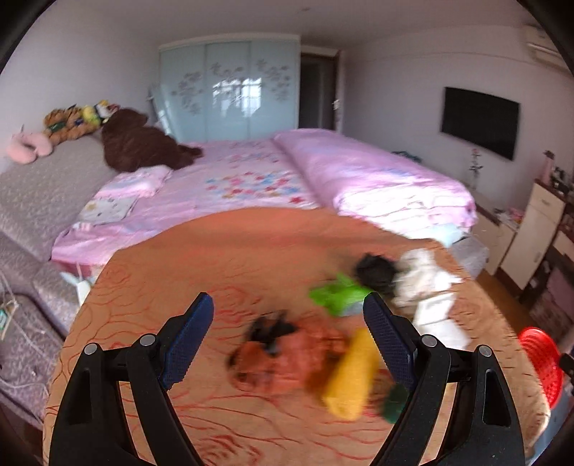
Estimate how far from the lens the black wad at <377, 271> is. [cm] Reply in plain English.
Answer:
Seen from the camera, the black wad at <377, 271> lies at a depth of 24.6cm.
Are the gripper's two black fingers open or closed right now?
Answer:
The gripper is open.
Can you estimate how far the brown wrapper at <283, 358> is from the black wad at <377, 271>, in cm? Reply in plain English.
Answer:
Between the black wad at <377, 271> and the brown wrapper at <283, 358>, the distance is 15.9cm.
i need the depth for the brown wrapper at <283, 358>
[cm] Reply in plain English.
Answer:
The brown wrapper at <283, 358> sits 13.8cm from the camera.
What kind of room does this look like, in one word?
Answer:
Bedroom
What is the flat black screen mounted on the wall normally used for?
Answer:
It is normally used for watching shows and films.
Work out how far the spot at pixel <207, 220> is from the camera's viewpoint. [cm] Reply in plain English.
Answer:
Relative to the camera, the spot at pixel <207, 220> sits at a depth of 41.8cm.
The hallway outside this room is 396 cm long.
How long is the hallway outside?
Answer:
396 cm
